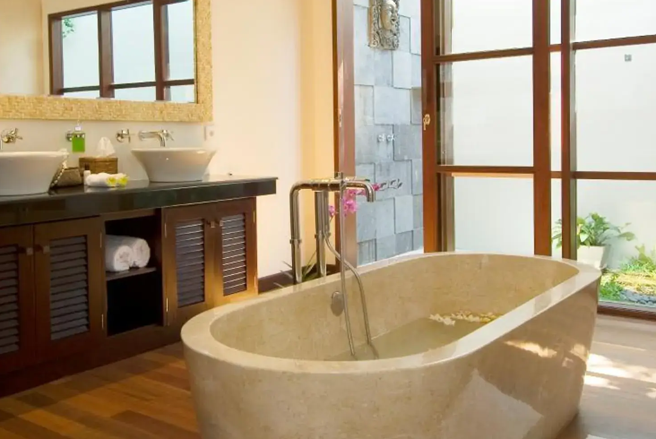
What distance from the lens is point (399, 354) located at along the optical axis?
2950mm

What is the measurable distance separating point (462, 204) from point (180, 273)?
205 centimetres

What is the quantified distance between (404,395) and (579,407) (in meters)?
1.45

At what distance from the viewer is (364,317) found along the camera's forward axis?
2801 mm

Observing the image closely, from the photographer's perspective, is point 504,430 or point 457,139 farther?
point 457,139

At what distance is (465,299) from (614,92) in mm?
1811

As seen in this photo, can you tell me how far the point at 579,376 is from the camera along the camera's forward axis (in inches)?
106

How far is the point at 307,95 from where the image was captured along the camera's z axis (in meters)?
5.17

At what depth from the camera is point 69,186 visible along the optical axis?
128 inches

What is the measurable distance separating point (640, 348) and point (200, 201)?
2277 mm

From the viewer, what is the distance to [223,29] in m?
4.43

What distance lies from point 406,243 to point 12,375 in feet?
12.2

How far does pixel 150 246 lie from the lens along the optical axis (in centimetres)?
356

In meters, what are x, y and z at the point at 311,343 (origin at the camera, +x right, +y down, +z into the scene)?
(-0.06, 0.42, 2.48)

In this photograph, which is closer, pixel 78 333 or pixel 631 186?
pixel 78 333

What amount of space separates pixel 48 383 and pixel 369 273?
148 centimetres

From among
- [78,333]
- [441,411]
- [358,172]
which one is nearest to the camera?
[441,411]

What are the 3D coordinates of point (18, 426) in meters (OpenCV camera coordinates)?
(-1.15, 0.76, 2.62)

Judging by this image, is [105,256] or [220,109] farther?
[220,109]

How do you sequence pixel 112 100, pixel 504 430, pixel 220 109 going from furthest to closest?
pixel 220 109 → pixel 112 100 → pixel 504 430

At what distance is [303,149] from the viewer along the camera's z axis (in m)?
5.18

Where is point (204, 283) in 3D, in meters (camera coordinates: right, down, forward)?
(-0.66, 0.34, 3.79)

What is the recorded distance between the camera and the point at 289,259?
510cm
